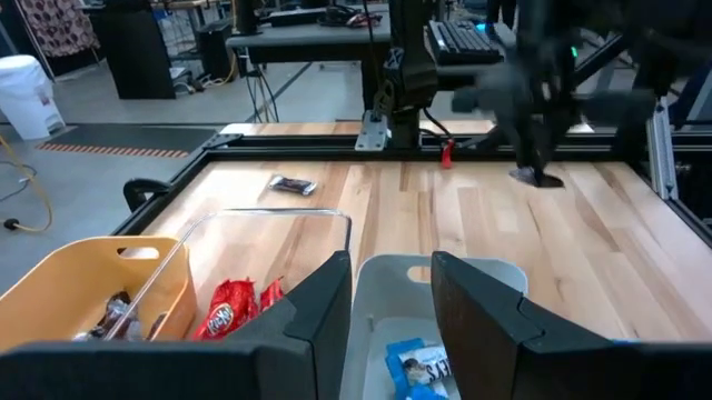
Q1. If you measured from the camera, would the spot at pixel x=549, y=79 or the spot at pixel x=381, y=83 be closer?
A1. The spot at pixel x=549, y=79.

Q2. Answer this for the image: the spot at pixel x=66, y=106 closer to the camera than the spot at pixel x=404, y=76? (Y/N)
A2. N.

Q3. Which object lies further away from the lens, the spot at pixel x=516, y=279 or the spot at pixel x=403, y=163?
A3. The spot at pixel x=403, y=163.

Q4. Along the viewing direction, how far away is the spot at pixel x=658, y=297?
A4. 0.360 m.

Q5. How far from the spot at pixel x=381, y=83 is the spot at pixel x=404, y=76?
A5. 0.087 m.

